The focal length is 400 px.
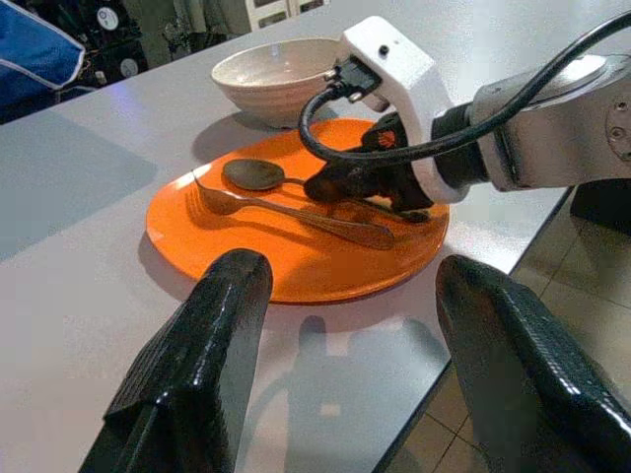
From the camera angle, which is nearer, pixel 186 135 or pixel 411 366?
pixel 411 366

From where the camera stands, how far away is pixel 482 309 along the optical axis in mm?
76

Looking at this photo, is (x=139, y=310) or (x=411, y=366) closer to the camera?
(x=411, y=366)

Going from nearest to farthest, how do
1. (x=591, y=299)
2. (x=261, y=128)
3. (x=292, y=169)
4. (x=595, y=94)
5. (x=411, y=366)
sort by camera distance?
(x=595, y=94) < (x=411, y=366) < (x=292, y=169) < (x=261, y=128) < (x=591, y=299)

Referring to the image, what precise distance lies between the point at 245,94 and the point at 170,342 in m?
0.343

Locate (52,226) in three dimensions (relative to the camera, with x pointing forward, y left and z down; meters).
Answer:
(0.343, 0.228, -0.008)

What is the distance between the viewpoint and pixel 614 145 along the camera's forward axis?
0.166 metres

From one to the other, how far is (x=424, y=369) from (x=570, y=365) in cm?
14.8

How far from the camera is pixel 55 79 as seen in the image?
0.714 m

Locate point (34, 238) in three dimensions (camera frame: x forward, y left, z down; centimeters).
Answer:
(33.2, 23.6, 0.3)

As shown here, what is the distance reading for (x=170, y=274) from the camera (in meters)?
0.272

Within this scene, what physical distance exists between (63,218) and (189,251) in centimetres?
15.6

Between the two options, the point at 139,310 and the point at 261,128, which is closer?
the point at 139,310

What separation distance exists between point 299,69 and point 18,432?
1.340 ft

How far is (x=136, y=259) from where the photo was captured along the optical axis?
28.9cm

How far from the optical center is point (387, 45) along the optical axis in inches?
8.10

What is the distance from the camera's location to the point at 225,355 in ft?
0.211

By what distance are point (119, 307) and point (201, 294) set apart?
0.695ft

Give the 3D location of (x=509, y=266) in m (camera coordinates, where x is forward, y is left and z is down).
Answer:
(0.241, -0.114, 0.018)

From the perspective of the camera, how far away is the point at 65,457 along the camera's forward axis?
18.7 cm

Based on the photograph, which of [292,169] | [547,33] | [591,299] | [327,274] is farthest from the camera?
[591,299]

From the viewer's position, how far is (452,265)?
91 millimetres

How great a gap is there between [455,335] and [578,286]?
3.741ft
